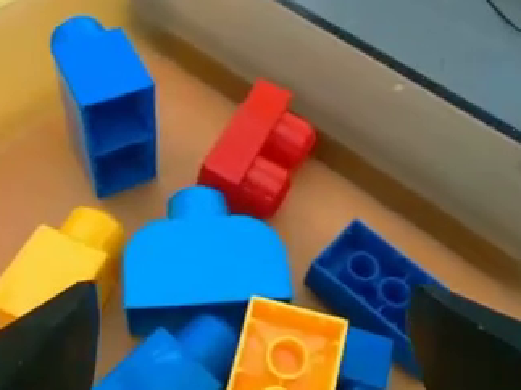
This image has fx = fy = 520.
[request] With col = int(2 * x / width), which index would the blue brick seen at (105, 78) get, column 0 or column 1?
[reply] column 0
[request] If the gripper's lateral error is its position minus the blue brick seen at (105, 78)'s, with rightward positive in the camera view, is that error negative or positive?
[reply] positive
